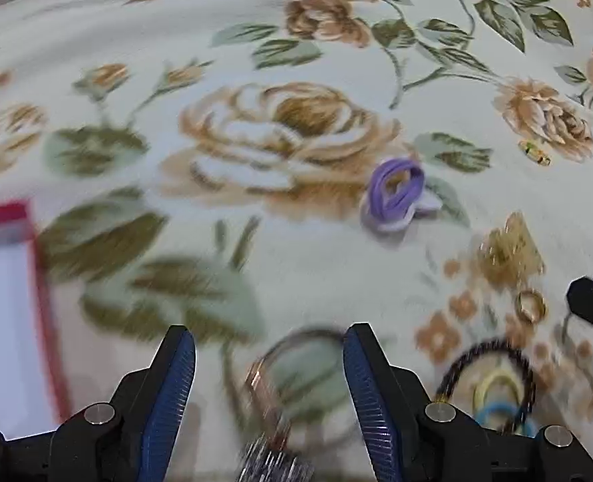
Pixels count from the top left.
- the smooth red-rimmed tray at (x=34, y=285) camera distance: 148 millimetres
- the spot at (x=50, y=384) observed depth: 131 millimetres
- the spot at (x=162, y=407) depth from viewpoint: 83 millimetres
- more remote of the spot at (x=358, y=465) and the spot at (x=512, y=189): the spot at (x=512, y=189)
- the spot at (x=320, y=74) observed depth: 289 millimetres
